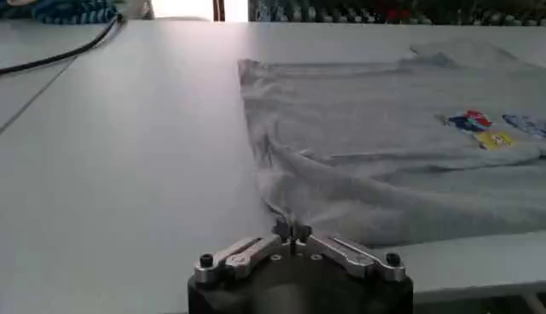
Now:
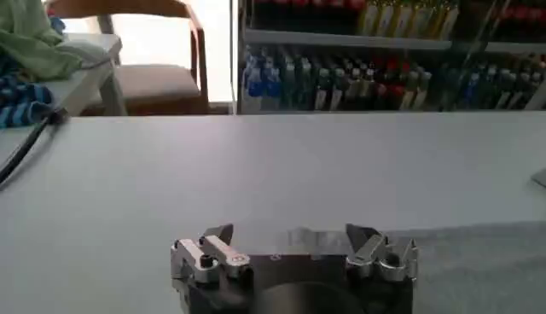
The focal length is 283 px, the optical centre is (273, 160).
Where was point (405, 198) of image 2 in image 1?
[329, 58]
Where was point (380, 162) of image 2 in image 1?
[322, 44]
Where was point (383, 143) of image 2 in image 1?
[330, 36]
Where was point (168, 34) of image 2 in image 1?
out of view
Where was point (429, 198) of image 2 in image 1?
[345, 59]
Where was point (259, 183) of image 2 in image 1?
[240, 49]
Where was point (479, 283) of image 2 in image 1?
[350, 86]
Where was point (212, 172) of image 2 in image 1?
[212, 44]
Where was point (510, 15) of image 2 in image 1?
out of view
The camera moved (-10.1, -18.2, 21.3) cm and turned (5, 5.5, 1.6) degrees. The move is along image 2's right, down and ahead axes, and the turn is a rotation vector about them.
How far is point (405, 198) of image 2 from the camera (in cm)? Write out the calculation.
Match in image 1: (329, 58)
Lens distortion: small
Corrected for the turn = (329, 58) rotated by (-5, -5.5, -1.6) degrees = (298, 85)
Shift in y = 85 - 198 = -113 px
Pixels from centre = 85 - 160 = -75 px
Depth = (focal length * move down - pixels from centre * move ahead) / shift = (283 * (-18.2) - (-75) * 21.3) / (-113) = (-5150.6 - (-1597.5)) / (-113) = -3553.1 / (-113) = 31.4 cm
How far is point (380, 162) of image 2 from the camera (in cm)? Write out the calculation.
Match in image 1: (322, 44)
Lens distortion: small
Corrected for the turn = (322, 44) rotated by (-5, -5.5, -1.6) degrees = (291, 72)
Shift in y = 72 - 162 = -90 px
Pixels from centre = 72 - 160 = -88 px
Depth = (focal length * move down - pixels from centre * move ahead) / shift = (283 * (-18.2) - (-88) * 21.3) / (-90) = (-5150.6 - (-1874.4)) / (-90) = -3276.2 / (-90) = 36.4 cm
